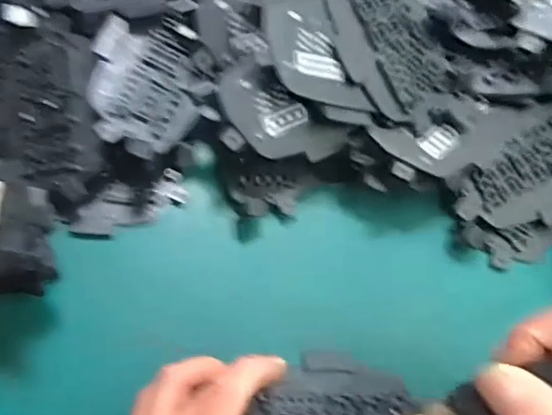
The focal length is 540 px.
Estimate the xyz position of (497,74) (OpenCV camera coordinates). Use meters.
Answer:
(0.126, -0.075, 0.372)

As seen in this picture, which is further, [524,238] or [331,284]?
[524,238]

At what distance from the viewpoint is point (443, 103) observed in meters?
0.35

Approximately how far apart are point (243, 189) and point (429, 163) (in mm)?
107

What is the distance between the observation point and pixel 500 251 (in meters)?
0.37

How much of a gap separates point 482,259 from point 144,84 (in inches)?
9.12

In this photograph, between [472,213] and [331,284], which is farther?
[472,213]

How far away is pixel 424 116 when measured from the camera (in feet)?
1.14

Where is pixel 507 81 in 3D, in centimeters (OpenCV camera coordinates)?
(13.3, -7.1, 37.3)

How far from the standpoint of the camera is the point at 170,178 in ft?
1.12

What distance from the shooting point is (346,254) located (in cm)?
33.1

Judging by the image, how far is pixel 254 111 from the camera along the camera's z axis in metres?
0.32

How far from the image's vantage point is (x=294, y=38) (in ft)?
1.06

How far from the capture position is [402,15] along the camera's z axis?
35.6cm

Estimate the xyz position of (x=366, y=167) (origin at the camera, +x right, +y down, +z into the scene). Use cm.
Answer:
(5.0, -2.2, 34.6)

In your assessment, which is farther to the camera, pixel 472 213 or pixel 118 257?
pixel 472 213

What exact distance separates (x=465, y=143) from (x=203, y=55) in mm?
164

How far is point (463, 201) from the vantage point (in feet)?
1.19

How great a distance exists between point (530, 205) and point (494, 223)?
0.02 meters

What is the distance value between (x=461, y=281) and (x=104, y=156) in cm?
23.0

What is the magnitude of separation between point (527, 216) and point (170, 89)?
23.0 centimetres
